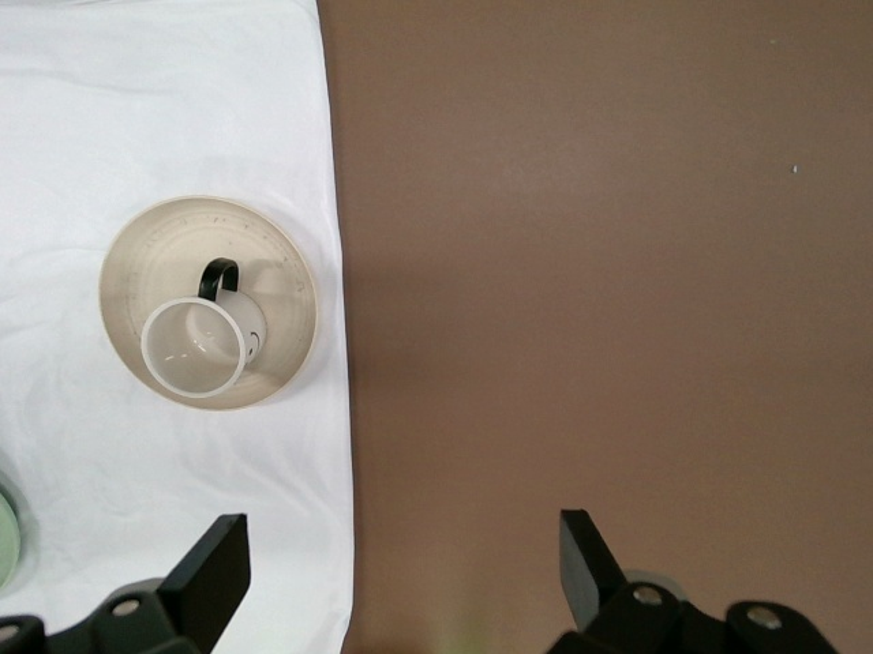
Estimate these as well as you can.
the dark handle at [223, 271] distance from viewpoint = 49.5 cm
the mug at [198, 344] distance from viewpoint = 57.3 cm
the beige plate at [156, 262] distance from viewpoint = 55.2 cm
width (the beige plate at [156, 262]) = 22.2 cm
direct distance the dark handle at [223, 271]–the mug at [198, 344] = 12.1 cm
